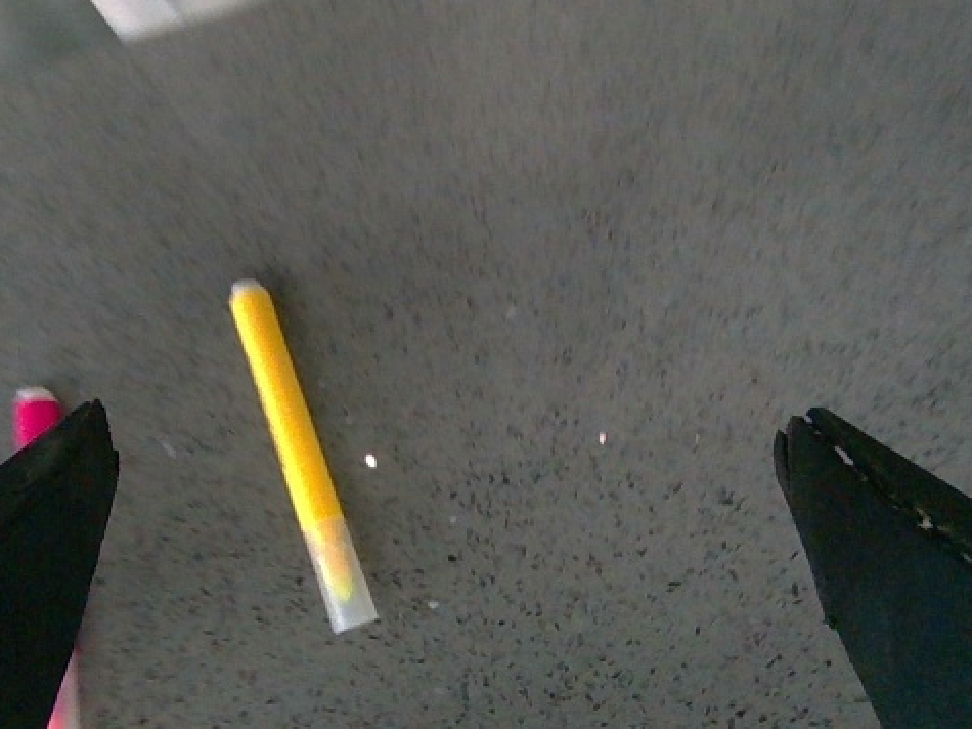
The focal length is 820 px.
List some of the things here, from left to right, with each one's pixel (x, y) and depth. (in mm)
1. pink marker: [35, 412], 328 mm
2. yellow marker: [320, 515], 282 mm

